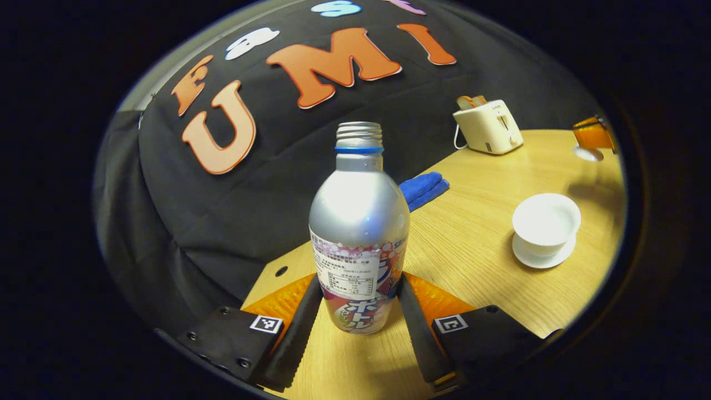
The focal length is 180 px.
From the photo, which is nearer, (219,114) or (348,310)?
(348,310)

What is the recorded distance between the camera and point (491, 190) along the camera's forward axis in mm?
257

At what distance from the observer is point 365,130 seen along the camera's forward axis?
0.085 metres

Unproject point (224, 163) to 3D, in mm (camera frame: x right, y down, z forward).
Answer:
(-383, -132, 404)

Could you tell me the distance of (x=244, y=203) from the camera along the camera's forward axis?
18.19 inches

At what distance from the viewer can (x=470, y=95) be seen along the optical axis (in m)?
0.412

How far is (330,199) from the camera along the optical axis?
89mm

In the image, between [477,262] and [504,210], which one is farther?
[504,210]

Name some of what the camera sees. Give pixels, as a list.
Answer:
- silver water bottle (359, 222)
- cup (547, 219)

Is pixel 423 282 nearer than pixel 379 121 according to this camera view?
Yes

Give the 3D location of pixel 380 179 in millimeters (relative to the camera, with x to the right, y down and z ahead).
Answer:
(13, -14, 91)

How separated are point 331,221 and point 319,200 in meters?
0.016

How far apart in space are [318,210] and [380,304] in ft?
0.277

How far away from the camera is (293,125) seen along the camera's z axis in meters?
0.401

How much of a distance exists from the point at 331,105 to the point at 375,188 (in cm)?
42.2

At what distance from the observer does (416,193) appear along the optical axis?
366 millimetres

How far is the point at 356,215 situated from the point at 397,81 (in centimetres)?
53.9

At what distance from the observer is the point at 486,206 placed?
23.3cm
